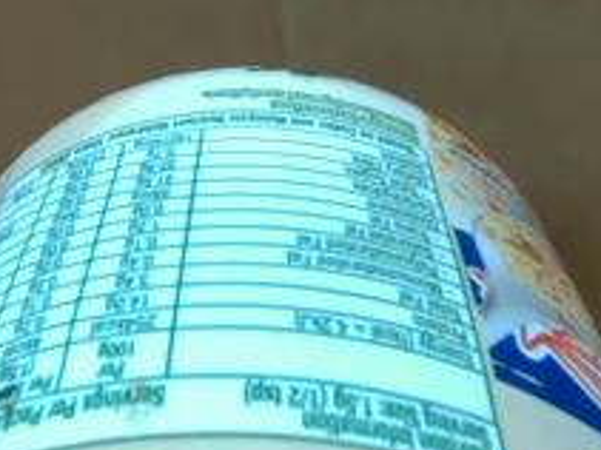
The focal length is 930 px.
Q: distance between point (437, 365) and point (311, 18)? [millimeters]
I get 140 millimeters.
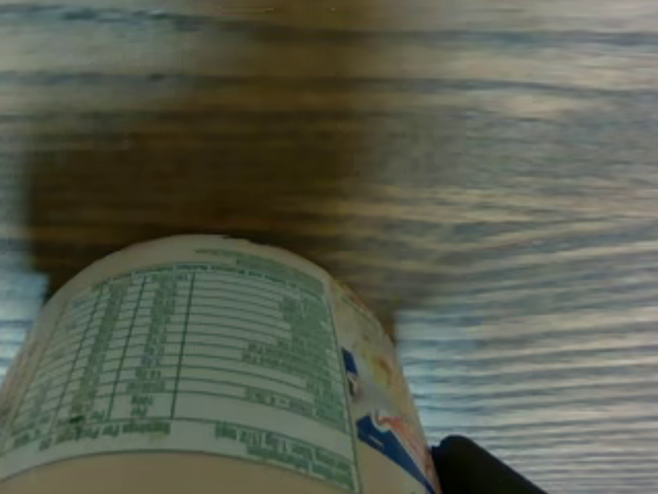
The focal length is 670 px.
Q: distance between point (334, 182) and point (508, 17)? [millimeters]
I get 34 millimeters.
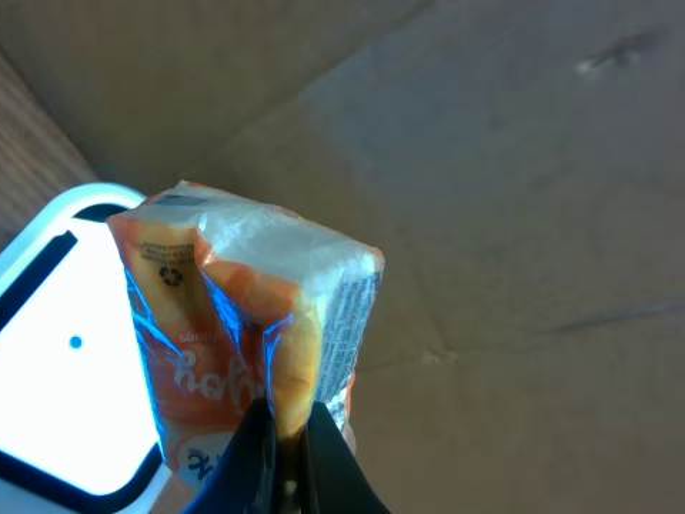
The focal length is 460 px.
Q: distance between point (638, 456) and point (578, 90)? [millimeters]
I get 171 millimeters.
